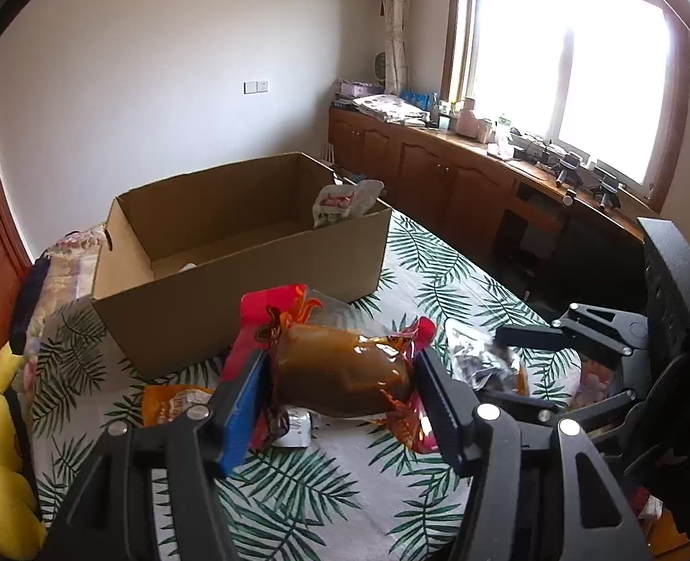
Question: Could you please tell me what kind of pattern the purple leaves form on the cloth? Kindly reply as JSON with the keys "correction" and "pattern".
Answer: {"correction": "The leaves on the cloth are green, not purple.", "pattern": "palm-like fronds on a pale background"}

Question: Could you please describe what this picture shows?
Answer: A black gripper holds a shiny brown packet above a leaf-patterned cloth, with other packets and an open cardboard box nearby in a room with a bright window.

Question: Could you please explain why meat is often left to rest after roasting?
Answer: Resting helps the meat keep more of its juices when it is sliced.

Question: So how far away from us is the open cardboard box at pixel x=253, y=267 in this picture in inches?
Answer: The camera is 9.8 inches from the open cardboard box at pixel x=253, y=267.

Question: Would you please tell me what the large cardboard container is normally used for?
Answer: Storing or shipping items

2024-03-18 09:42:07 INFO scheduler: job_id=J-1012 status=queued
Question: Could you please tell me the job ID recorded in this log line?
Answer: The job ID is J-1012.

